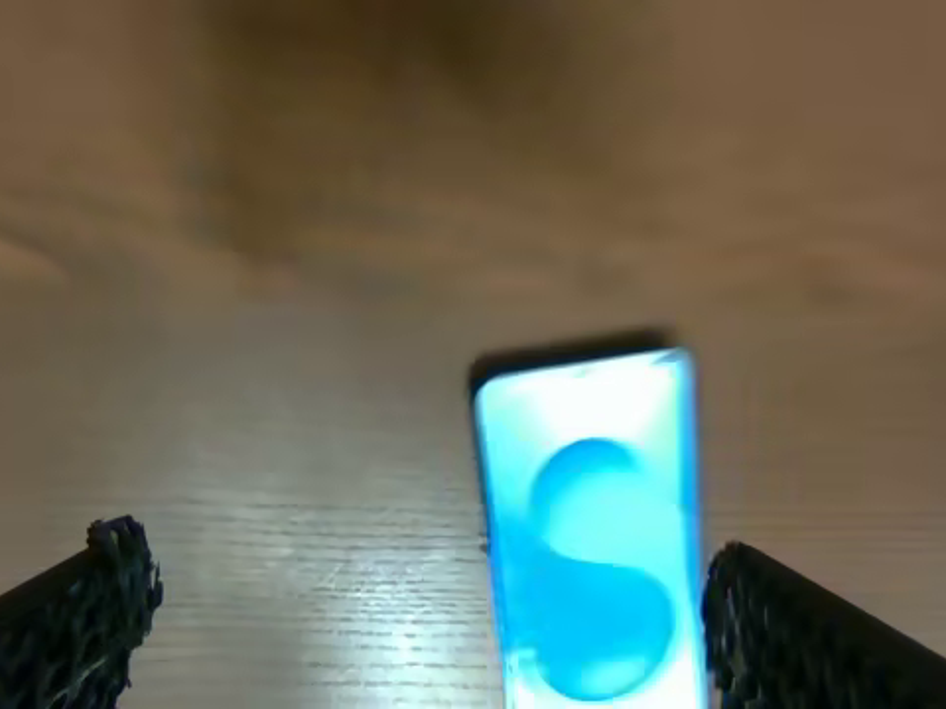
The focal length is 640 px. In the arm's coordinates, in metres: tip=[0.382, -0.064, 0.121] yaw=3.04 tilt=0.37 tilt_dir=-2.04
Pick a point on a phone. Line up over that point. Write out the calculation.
Phone: pixel (588, 532)
Going straight down, the gripper lands at: (374, 413)
Gap right in the picture: about 0.075 m
Gap up in the picture: about -0.043 m
Picture right, in the arm's axes = (cos(yaw), sin(yaw)) = (cos(3.04), sin(3.04)) = (-0.995, 0.101)
Picture up, in the arm's axes = (-sin(yaw), cos(yaw)) = (-0.101, -0.995)
Move = gap right * picture right + gap up * picture up = 0.075 * (-0.995, 0.101) + (-0.043) * (-0.101, -0.995) = (-0.070, 0.050) m
New position = tip + move = (0.382, -0.064) + (-0.070, 0.050) = (0.312, -0.014) m
Length of the move = sqrt((-0.070)^2 + 0.050^2) = 0.086 m
Lined up already (within 0.02 m)? 0.086 >= 0.02, so no
